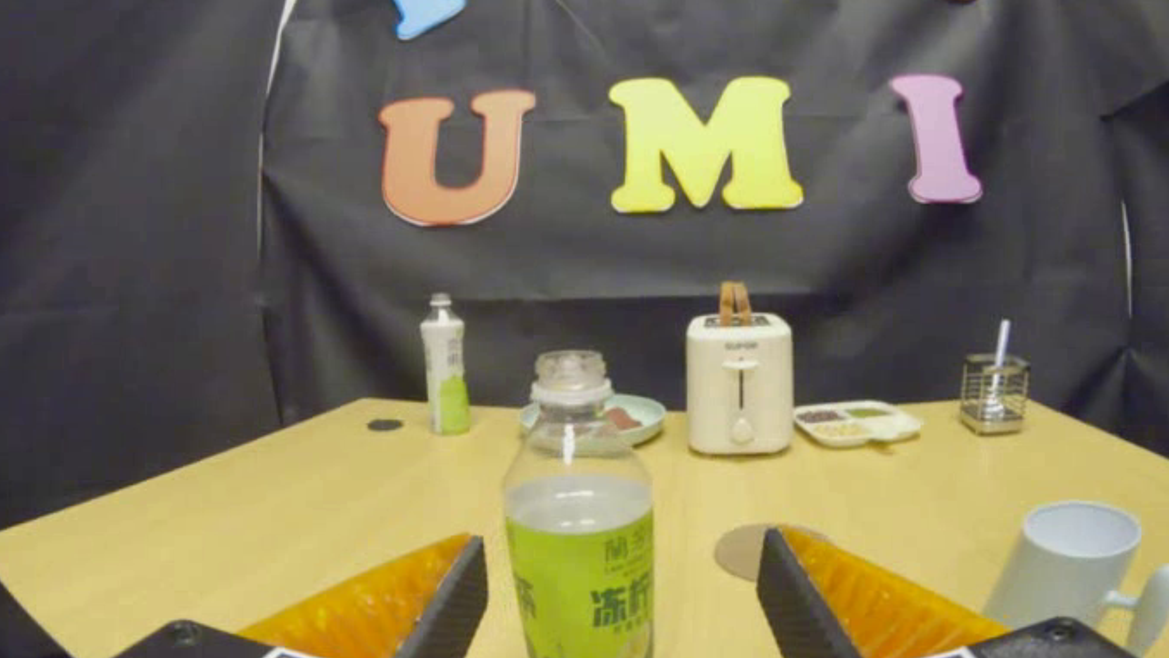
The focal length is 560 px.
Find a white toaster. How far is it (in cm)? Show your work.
Location: (734, 354)
Edges: (688, 383), (791, 383)
Apparent span = 791 - 688 = 103 px
True span ≈ 11.5 cm
Depth = focal length * true span / apparent span = 560 * 11.5 / 103 = 62.5 cm
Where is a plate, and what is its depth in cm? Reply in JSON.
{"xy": [636, 410], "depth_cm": 77.6}
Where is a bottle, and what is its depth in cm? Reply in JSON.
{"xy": [574, 487], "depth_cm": 18.8}
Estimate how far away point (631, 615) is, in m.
0.190
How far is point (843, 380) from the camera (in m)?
0.891
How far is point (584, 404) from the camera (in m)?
0.201
